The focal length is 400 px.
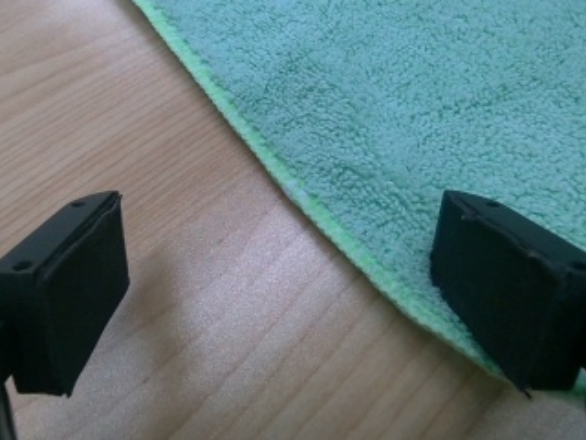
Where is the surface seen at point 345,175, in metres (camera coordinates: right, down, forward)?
(0.014, -0.012, 0.108)

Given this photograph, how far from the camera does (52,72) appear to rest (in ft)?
0.449

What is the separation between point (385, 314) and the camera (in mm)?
103

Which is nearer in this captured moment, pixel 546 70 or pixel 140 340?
pixel 140 340

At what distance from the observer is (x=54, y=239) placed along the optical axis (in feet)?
0.230

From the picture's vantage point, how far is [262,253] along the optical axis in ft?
0.361

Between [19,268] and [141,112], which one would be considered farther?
[141,112]

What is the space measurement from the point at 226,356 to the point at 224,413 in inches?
0.51

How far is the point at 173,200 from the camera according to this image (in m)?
0.117

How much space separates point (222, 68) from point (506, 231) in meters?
0.101

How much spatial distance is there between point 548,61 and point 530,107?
0.070 feet

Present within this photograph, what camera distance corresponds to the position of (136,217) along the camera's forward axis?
0.114 metres

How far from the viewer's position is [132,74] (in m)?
0.136

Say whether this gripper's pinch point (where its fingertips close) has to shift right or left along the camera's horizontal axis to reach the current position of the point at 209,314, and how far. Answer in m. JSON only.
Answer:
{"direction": "left", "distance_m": 0.021}

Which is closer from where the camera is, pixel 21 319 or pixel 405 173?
pixel 21 319

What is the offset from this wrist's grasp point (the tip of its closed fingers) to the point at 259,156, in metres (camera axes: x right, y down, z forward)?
(-0.009, -0.021, 0.009)

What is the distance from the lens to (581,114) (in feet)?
0.389

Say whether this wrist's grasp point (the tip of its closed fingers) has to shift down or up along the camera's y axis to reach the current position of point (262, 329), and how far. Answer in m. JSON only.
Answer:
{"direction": "down", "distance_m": 0.026}

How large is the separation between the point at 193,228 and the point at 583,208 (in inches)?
3.99

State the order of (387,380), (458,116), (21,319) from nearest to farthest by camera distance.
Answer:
1. (21,319)
2. (387,380)
3. (458,116)

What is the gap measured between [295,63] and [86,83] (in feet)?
0.243

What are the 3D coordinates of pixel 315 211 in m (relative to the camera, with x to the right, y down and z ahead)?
(0.006, -0.002, 0.110)

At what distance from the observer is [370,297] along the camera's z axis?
0.343ft

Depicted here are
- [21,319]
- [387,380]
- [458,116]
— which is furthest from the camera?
[458,116]

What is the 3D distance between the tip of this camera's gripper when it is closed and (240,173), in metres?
0.024

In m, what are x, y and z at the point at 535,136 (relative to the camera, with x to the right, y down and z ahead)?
(0.066, -0.023, 0.115)

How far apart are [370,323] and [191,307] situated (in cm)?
4.7
